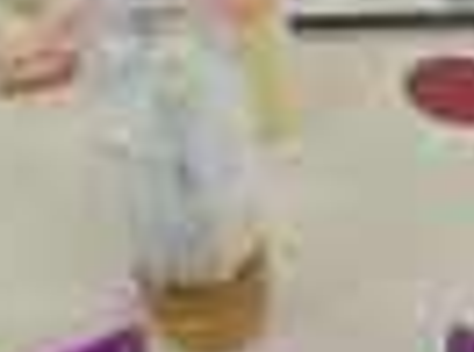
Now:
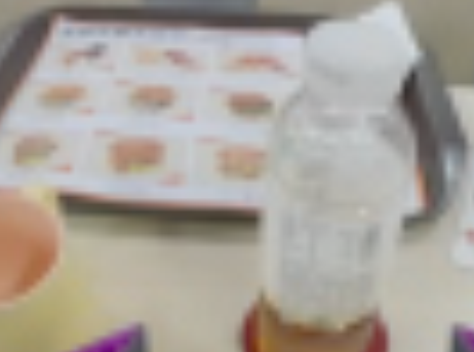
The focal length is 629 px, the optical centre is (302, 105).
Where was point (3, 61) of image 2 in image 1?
out of view
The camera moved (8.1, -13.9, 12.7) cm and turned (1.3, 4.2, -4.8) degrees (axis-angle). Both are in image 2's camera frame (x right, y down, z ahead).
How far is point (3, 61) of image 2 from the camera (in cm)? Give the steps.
In image 1: out of view, so can't triangulate
Estimated depth ≈ 55.4 cm
